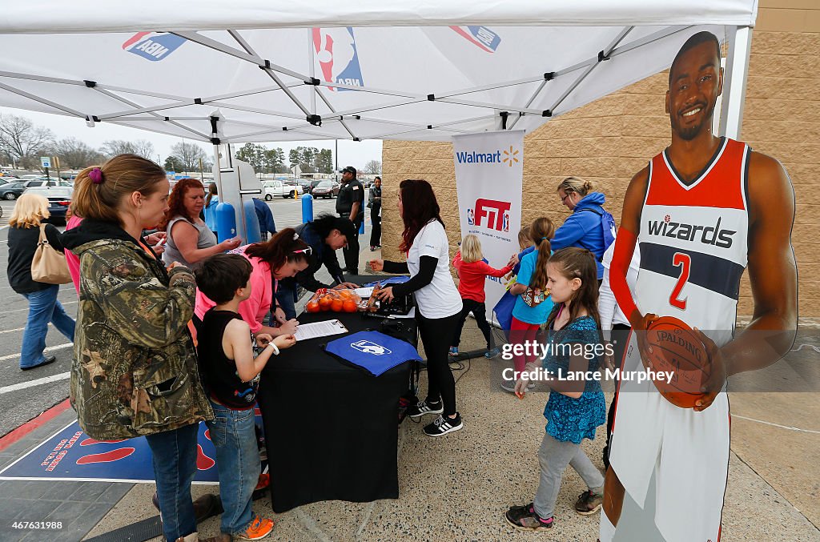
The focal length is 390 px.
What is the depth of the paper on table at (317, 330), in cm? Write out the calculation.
Edges: (294, 335), (345, 326)
True span ≈ 33.6 cm
Span in the image = sqrt((345 - 294)^2 + (335 - 326)^2) = 52 px
Distance from the camera = focal length * true span / span in the image = 390 * 33.6 / 52 = 252.0 cm
